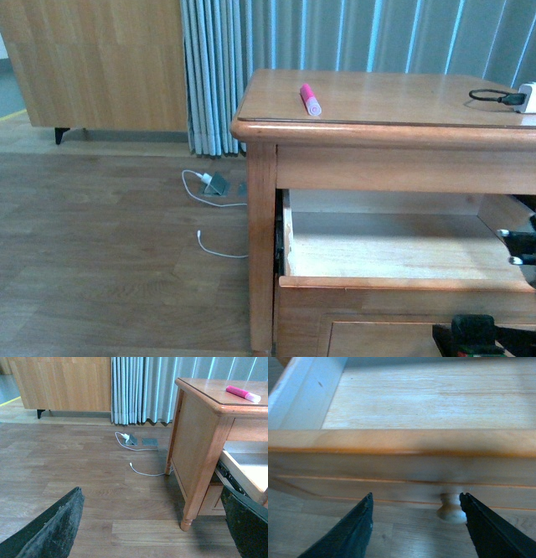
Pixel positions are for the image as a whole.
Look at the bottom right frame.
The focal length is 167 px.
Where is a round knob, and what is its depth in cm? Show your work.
Location: (451, 509)
Endpoints: (451, 493), (451, 523)
Size in pixels = 523 − 493 = 30 px
Real size ≈ 2.0 cm
Depth = focal length × real size ÷ size in pixels = 167 × 2.0 ÷ 30 = 11.1 cm
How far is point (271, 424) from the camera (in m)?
0.156
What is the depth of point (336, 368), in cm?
26.4
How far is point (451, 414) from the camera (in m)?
0.207
